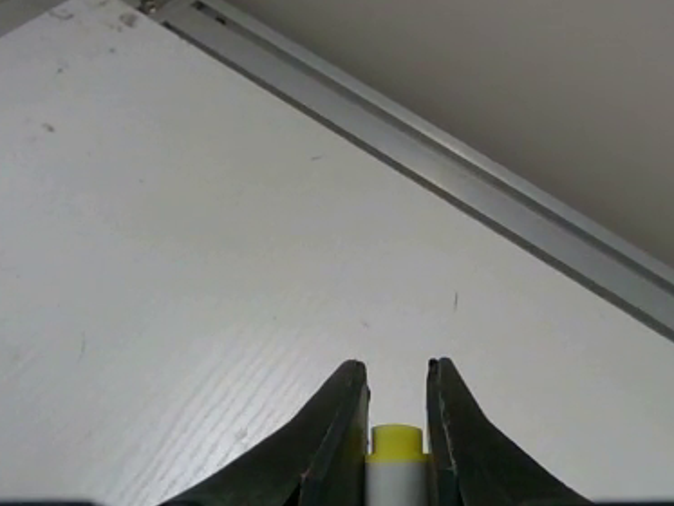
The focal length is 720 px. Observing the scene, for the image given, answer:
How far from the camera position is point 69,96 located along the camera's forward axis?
0.373 m

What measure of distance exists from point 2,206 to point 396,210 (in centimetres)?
17.8

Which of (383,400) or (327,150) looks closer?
(383,400)

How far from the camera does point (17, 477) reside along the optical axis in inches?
10.38

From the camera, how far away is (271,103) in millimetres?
390

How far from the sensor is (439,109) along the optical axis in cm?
42.2

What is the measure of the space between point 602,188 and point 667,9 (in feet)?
0.359

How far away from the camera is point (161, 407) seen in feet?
0.937

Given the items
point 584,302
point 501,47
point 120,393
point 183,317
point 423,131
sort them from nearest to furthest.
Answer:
point 120,393
point 183,317
point 584,302
point 501,47
point 423,131

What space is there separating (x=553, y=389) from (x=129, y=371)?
0.595 feet

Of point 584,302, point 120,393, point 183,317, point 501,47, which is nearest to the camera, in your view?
point 120,393

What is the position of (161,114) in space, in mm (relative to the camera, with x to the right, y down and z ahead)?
(-87, -69, 375)

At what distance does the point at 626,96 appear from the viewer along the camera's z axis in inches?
13.65

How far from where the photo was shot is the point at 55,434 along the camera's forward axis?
274 millimetres

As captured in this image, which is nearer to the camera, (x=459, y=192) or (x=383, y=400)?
(x=383, y=400)

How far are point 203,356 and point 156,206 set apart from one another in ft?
0.264

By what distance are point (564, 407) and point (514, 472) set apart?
242 mm

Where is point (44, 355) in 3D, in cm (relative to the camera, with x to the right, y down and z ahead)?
(-11.3, 4.0, 29.2)

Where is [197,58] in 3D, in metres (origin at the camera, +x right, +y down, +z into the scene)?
(-0.074, -0.104, 0.401)

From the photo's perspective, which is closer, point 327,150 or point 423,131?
point 327,150

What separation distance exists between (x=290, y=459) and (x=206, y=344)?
0.217 m

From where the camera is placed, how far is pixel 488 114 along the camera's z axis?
404 millimetres

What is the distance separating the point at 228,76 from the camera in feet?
1.300
